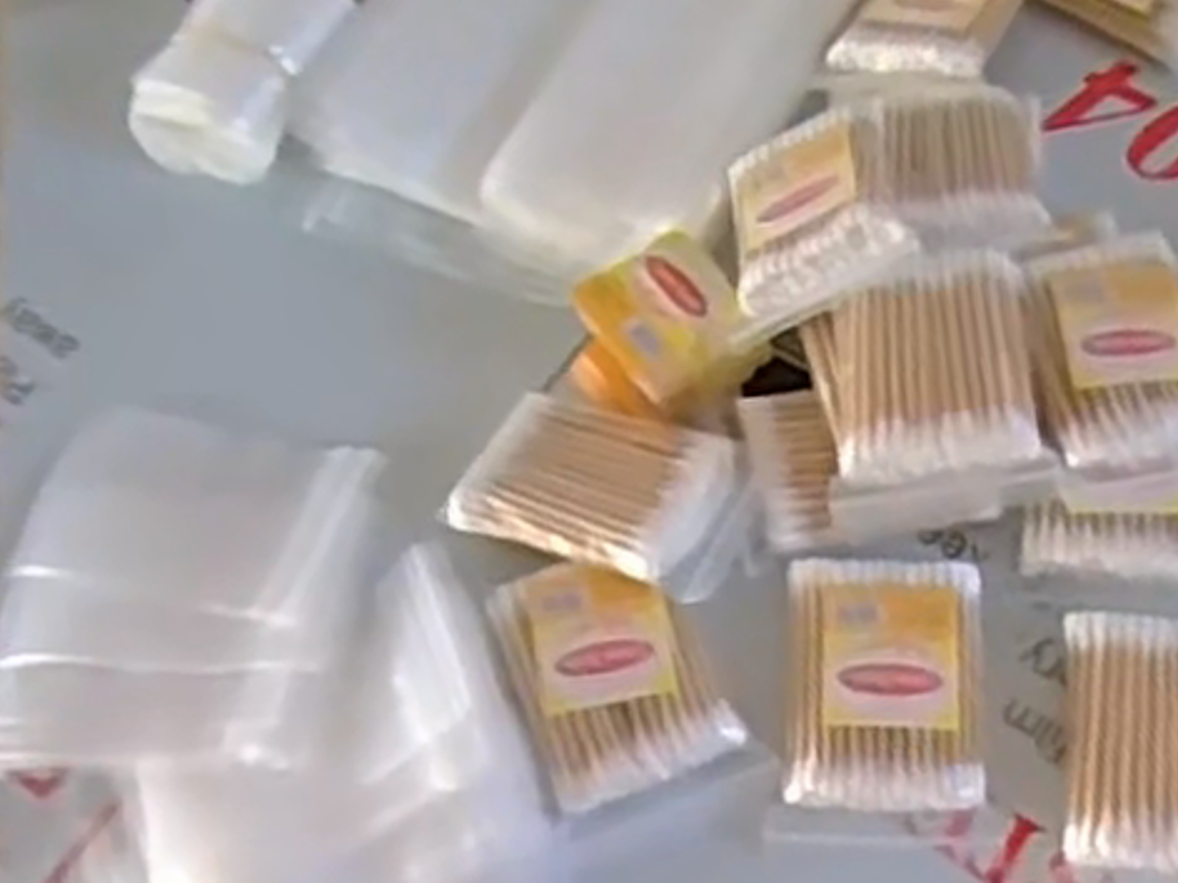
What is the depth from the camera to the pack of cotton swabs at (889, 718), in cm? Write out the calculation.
Edge pixels: (875, 558), (875, 843)
Physical size across the line of sight ≈ 8.2 cm
Size in pixels = 843 - 558 = 285 px
Focal length ≈ 1840 px
Distance from the camera = focal length · physical size / size in pixels = 1840 · 8.2 / 285 = 52.9 cm
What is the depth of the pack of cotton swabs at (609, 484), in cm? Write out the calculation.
Edge pixels: (449, 493), (721, 580)
Physical size across the line of sight ≈ 8.7 cm
Size in pixels = √((721 - 449)² + (580 - 493)²) = 286 px
Distance from the camera = focal length · physical size / size in pixels = 1840 · 8.7 / 286 = 56.0 cm
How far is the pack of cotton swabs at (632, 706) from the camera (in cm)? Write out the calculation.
Edge pixels: (562, 563), (652, 789)
Physical size across the line of sight ≈ 7.1 cm
Size in pixels = √((652 - 562)² + (789 - 563)²) = 243 px
Distance from the camera = focal length · physical size / size in pixels = 1840 · 7.1 / 243 = 53.8 cm
